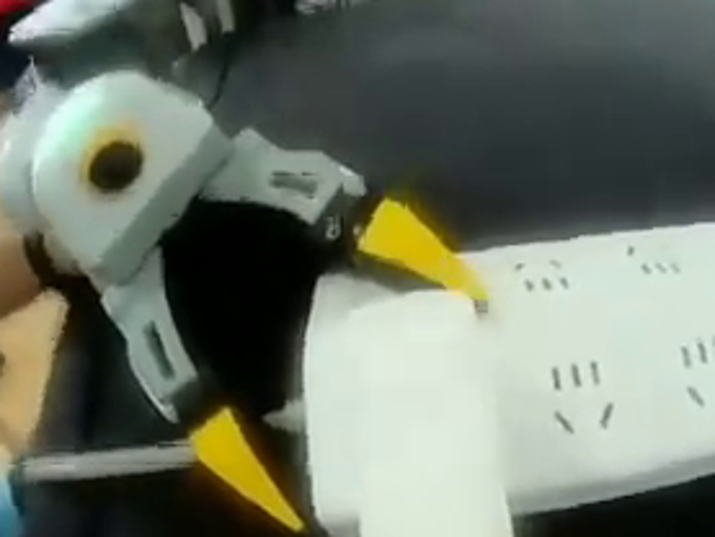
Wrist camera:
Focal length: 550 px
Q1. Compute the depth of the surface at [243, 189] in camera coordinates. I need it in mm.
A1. 214 mm

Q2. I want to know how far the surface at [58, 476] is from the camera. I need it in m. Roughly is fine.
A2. 0.21 m

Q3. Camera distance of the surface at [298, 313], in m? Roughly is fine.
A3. 0.23 m

